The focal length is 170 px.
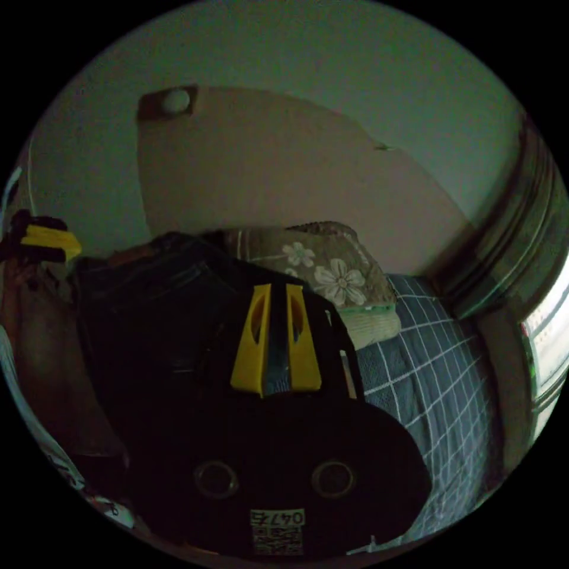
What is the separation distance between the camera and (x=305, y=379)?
0.06 metres
